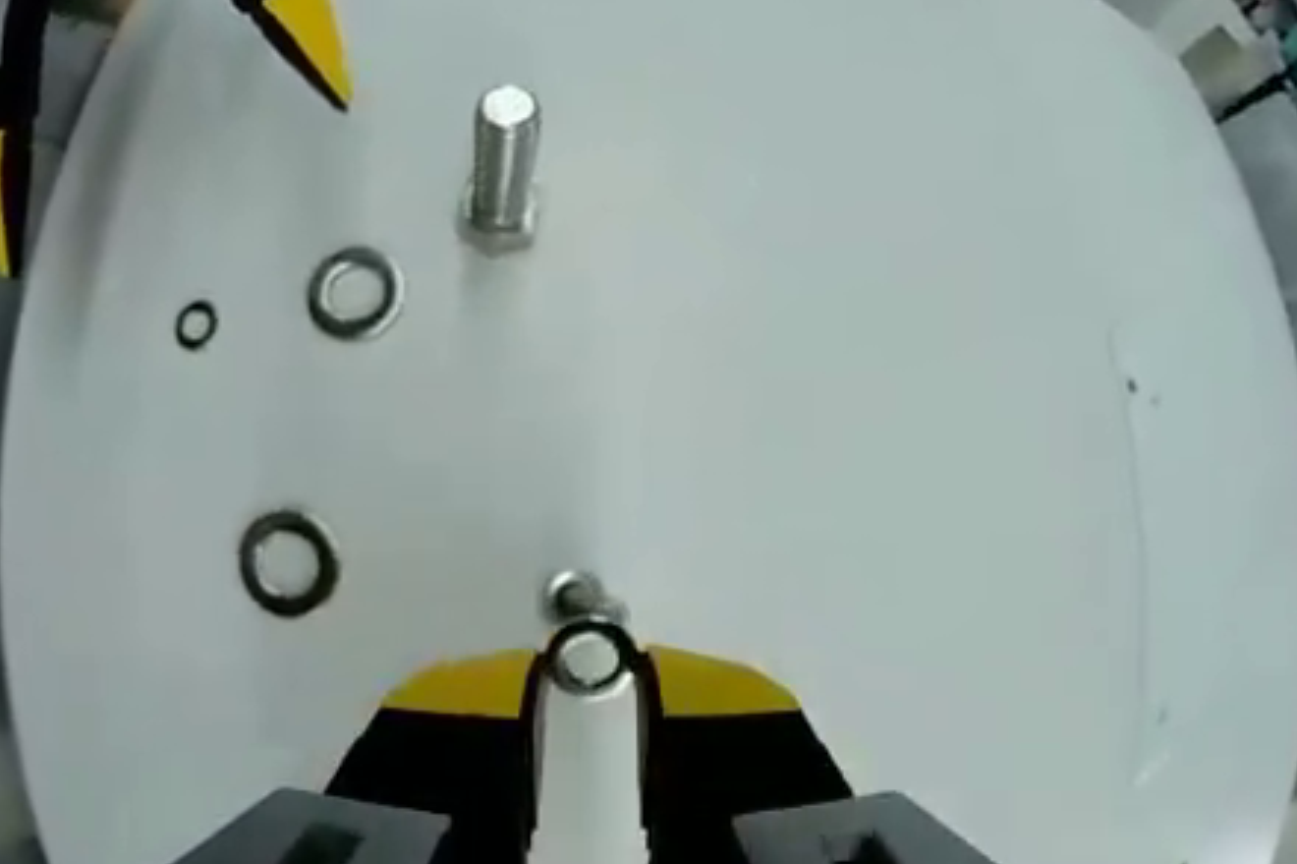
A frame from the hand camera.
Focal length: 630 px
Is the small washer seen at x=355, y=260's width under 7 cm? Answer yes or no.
yes
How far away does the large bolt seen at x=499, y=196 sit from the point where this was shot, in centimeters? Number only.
19.9
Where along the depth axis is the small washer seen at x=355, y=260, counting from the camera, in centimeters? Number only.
21.7
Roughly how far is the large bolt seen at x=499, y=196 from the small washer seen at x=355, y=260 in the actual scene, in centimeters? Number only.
6.0
